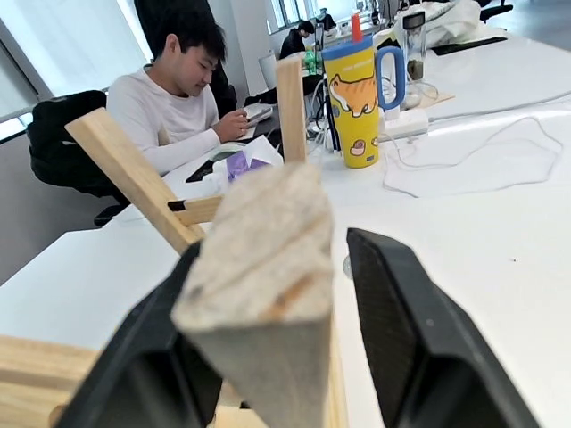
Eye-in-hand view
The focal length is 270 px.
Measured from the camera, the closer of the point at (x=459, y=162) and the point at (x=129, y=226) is the point at (x=459, y=162).
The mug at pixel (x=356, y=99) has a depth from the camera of 18.2 inches.
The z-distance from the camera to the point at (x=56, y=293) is 19.0 inches.
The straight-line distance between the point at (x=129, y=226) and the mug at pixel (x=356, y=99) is 22.1 inches.
